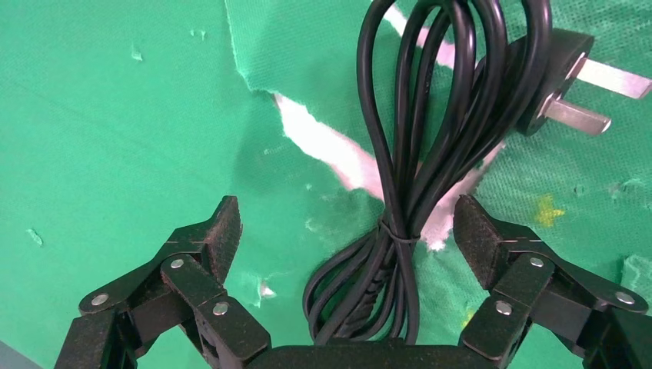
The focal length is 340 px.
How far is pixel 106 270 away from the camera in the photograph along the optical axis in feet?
0.808

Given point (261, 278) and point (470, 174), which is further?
point (261, 278)

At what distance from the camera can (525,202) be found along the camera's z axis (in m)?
0.150

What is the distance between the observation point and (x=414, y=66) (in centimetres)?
13.9

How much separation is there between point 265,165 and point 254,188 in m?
0.016

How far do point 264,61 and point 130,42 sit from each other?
2.96 inches

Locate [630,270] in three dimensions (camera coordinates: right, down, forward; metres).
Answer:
(0.135, 0.036, 0.148)

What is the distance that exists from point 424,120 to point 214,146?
0.362ft

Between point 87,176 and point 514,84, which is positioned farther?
point 87,176

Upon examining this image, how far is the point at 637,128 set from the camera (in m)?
0.129

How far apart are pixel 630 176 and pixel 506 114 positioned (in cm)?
6.9

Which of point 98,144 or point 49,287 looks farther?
point 49,287

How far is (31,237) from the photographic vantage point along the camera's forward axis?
0.832 ft

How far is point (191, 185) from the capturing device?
0.196 metres

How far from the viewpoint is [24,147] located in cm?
22.0

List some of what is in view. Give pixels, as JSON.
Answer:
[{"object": "cord", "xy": [410, 154]}]

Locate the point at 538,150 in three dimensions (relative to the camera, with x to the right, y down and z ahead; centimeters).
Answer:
(9.0, -1.6, 14.1)

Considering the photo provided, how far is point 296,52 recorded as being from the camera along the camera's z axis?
0.152m
